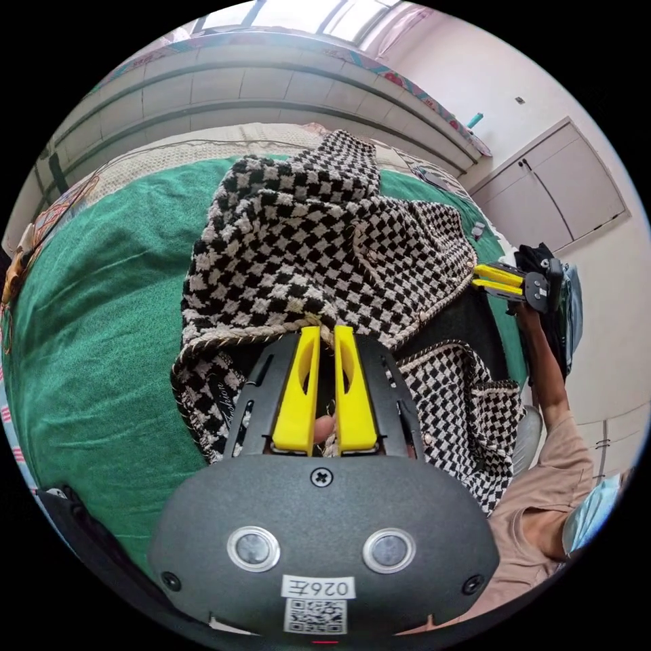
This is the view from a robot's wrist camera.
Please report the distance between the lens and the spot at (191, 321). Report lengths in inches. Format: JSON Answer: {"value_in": 5.6}
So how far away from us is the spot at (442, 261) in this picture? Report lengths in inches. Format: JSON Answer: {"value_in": 12.6}
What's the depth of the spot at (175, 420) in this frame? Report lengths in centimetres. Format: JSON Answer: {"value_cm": 13.8}
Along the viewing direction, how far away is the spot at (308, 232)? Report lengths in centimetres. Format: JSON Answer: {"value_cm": 19.8}
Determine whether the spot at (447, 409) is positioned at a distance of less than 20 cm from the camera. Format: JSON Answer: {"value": false}
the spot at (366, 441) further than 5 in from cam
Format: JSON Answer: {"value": false}
